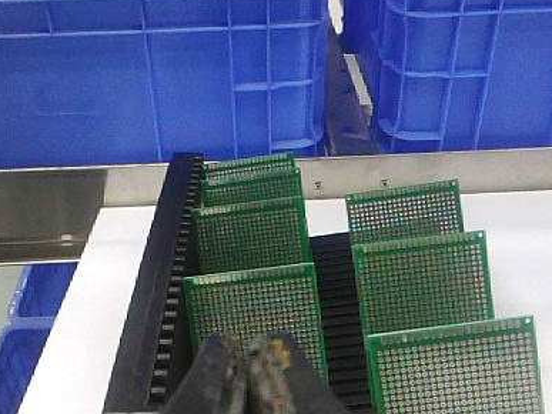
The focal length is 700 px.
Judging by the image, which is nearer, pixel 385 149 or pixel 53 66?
pixel 53 66

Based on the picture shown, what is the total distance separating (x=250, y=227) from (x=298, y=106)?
215 millimetres

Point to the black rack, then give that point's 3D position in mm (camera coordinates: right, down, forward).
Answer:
(146, 341), at (-50, 52, 269)

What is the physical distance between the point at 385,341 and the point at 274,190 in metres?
0.172

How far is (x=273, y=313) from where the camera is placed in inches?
12.55

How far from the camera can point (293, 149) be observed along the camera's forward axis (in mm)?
589

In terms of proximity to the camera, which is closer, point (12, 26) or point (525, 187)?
point (12, 26)

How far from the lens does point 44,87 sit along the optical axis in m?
0.544

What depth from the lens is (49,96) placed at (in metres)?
0.548

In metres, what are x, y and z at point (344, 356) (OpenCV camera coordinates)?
(0.035, 0.077, 0.363)

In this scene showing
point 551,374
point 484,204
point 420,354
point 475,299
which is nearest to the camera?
point 420,354

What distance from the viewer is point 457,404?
26.5 cm

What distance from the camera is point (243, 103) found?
56.4cm

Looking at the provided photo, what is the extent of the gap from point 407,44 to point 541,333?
243mm

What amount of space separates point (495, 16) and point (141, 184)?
308 mm

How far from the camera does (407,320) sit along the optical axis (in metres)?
0.327

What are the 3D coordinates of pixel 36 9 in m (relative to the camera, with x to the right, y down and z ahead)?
(-0.174, -0.143, 0.506)

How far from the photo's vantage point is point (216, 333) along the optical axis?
1.050 ft
